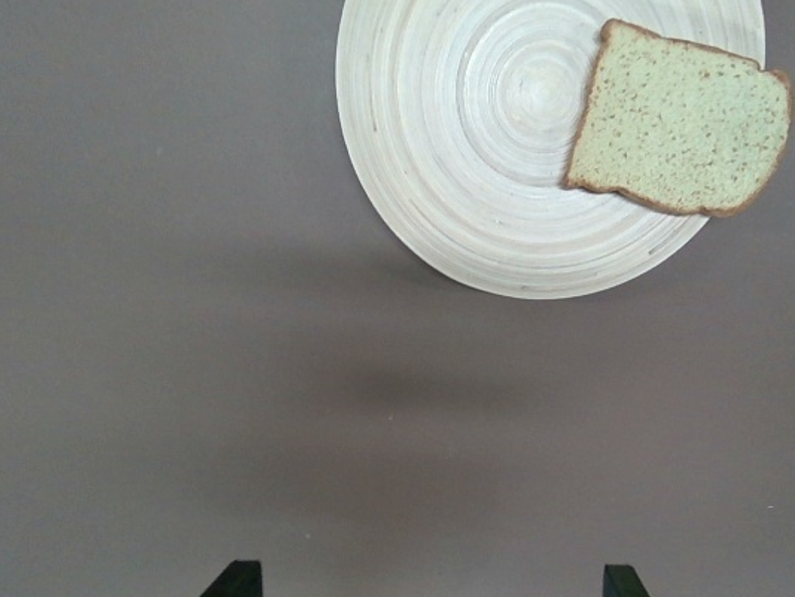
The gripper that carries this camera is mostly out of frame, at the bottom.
### tcp to the bread located at <684, 122> along the approach axis, how far
(Unit: millimeters) No need to be exact.
260

### What lateral and vertical jog brings the TCP onto the line toward the round pale plate located at <462, 85> in millimeters? No need to be exact.
right by 3 and up by 238

### Is the round pale plate located at <462, 85> still farther away than 700 mm along the line the tool tip is pointing? (Y/N)
N

### How much do the fingers need to go left or right to get in line with the bread located at <684, 122> in millimeters? No need to be exact.
right by 160

